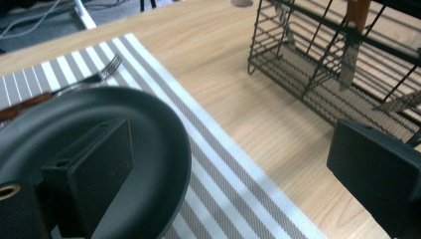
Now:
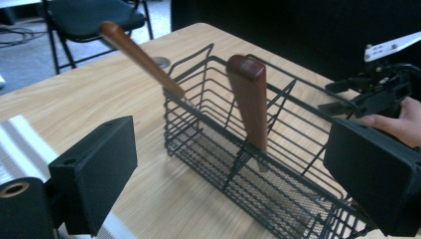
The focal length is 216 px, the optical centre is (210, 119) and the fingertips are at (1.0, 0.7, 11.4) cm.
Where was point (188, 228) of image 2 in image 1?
[263, 127]
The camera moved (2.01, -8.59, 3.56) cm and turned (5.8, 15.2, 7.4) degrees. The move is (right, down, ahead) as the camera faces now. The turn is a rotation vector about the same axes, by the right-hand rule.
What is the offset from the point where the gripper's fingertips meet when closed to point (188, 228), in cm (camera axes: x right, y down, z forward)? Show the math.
Match in image 1: (263, 127)
Lens distortion: small
With the camera's turn undone = (263, 127) rotated by (-5.8, -15.2, -7.4) degrees = (207, 145)
Shift in y = 145 − 228 = -83 px
Pixels from centre = 145 − 119 = 26 px
Depth = (focal length × move down − pixels from centre × move ahead) ÷ shift = (216 × (-8.59) − 26 × 3.56) ÷ (-83) = (-1855.44 − 92.56) ÷ (-83) = -1948 ÷ (-83) = 23.5 cm
Right of the camera = (x − centre x) × depth ÷ focal length = (188 − 210) × 23.5 ÷ 216 = -2.4 cm
Down from the camera = (y − centre y) × depth ÷ focal length = (228 − 119) × 23.5 ÷ 216 = 11.9 cm
Offset = (right, down, depth) − fingertips = (-2.4, 11.9, 23.5) − (1.0, 0.7, 11.4) = (-3.4, 11.2, 12.1) cm
Between the fingers? no
